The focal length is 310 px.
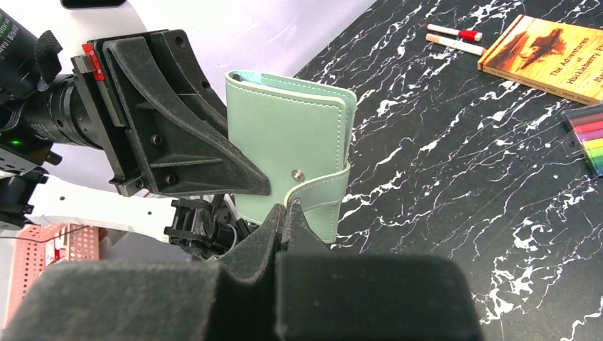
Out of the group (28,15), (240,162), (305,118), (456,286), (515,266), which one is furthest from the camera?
(28,15)

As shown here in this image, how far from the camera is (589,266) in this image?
1.153ft

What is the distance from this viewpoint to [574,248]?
14.36 inches

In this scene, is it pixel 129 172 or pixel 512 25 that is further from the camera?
pixel 512 25

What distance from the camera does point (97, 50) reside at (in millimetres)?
167

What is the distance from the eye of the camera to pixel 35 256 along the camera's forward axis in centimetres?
82.7

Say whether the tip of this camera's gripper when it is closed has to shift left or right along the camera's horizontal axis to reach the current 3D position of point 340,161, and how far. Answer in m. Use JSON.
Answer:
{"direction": "right", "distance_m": 0.028}

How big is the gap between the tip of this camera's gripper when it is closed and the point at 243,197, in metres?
0.072

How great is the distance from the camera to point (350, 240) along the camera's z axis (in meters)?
0.499

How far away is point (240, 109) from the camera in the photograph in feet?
0.577

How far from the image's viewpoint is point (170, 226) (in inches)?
19.31

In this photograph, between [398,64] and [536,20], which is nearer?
[536,20]

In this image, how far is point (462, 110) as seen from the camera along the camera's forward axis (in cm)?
50.8

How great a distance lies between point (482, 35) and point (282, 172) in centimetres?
55.9

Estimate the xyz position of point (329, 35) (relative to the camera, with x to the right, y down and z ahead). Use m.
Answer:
(0.067, -0.340, 0.752)

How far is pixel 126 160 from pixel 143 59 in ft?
0.219

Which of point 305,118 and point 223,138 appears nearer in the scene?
point 305,118

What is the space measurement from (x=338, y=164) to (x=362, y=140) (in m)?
0.422

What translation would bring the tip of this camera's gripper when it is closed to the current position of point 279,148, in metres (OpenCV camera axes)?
(-0.005, -0.032, 0.030)

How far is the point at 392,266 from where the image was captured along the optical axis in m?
0.033

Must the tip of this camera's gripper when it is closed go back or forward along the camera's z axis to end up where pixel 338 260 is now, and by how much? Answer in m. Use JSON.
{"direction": "back", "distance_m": 0.116}

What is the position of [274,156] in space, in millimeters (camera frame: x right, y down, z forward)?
(-16, -10, 184)

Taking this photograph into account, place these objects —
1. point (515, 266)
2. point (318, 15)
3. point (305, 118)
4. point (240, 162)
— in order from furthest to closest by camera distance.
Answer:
point (318, 15)
point (515, 266)
point (240, 162)
point (305, 118)

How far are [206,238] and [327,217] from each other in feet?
1.205

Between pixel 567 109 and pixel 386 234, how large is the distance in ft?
1.031

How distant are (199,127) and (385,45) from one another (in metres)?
0.579

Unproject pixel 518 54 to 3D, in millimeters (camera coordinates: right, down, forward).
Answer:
(345, -191, 487)
